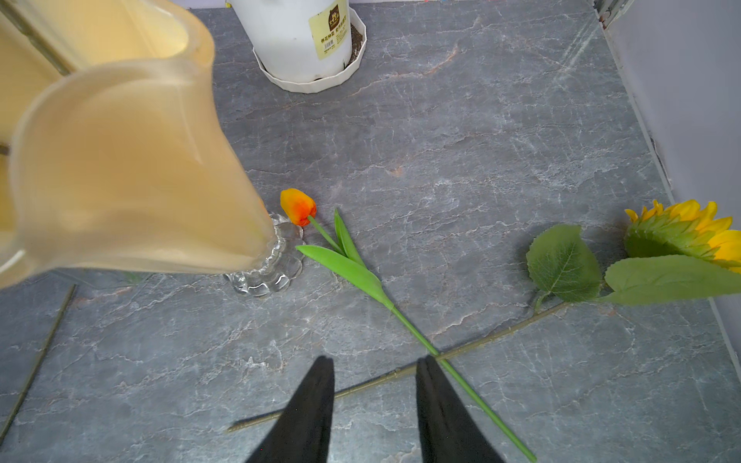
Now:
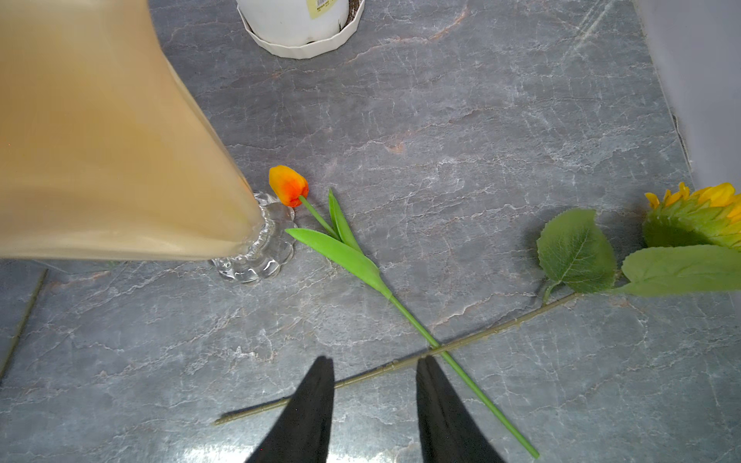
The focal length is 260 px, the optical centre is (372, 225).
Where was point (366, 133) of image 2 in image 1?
[368, 158]
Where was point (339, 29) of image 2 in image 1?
[344, 67]
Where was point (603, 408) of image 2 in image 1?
[596, 413]
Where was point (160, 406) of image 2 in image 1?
[175, 415]
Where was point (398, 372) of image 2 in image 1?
[401, 380]
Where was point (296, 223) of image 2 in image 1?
[305, 241]
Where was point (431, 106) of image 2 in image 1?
[427, 133]
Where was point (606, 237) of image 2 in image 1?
[591, 250]
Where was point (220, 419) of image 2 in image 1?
[232, 427]
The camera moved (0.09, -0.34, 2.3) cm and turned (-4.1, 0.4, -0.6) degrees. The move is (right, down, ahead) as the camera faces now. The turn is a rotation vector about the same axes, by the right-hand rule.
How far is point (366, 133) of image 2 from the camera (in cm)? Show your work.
Same point in image 1: (368, 158)
Lens distortion: small
Without the rotation = (368, 158) rotated by (4.1, -0.4, 0.6) degrees = (367, 138)
Parallax in y = 138 − 133 = 5 px, too small to triangulate
Estimated depth ≈ 30.0 cm
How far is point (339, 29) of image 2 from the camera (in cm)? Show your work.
Same point in image 1: (344, 67)
Lens distortion: small, but non-square pixels can throw off triangulation
Estimated depth ≈ 32.8 cm
